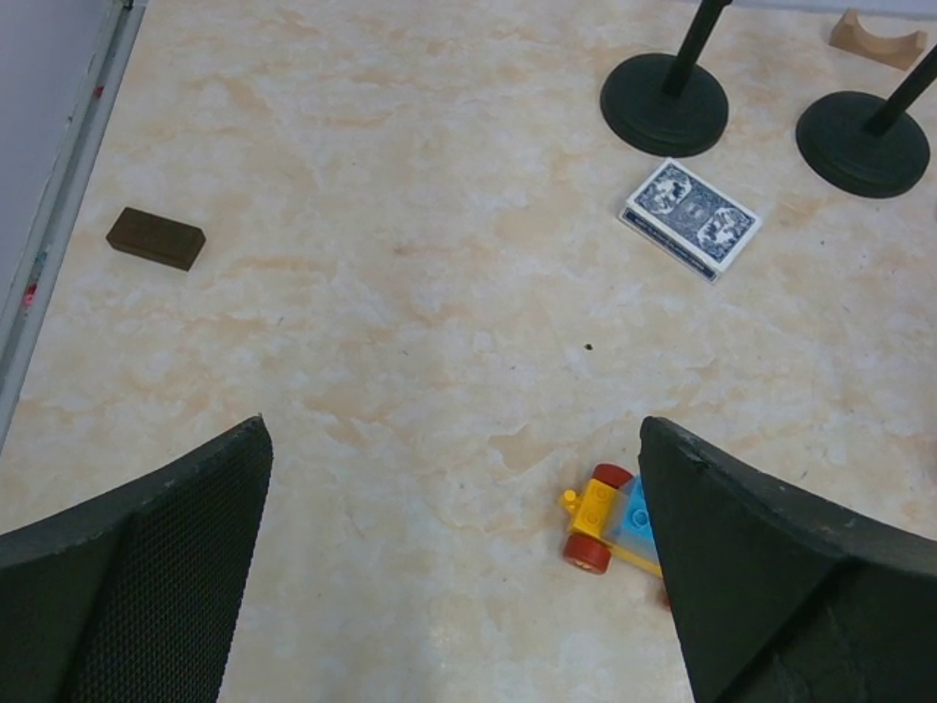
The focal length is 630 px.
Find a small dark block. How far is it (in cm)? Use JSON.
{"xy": [154, 237], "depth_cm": 44.4}
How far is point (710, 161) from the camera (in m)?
0.528
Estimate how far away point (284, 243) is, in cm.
46.5
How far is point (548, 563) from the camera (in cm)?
38.1
